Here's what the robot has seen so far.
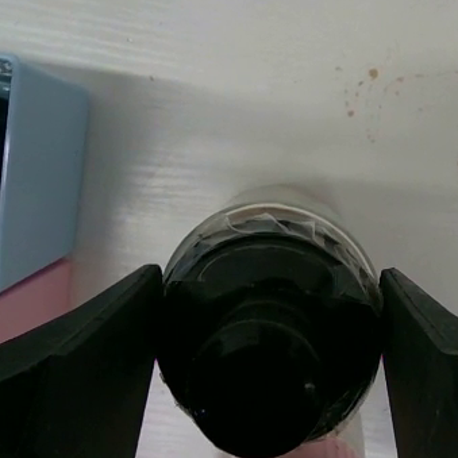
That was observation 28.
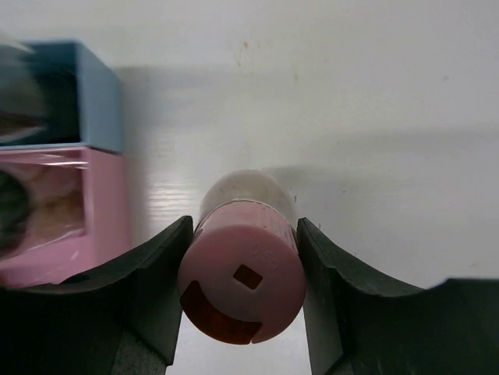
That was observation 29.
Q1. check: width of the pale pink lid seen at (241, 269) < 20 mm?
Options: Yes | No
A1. No

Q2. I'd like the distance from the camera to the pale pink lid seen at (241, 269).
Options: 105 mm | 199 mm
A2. 105 mm

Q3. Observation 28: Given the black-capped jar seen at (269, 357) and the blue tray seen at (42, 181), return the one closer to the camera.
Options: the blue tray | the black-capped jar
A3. the black-capped jar

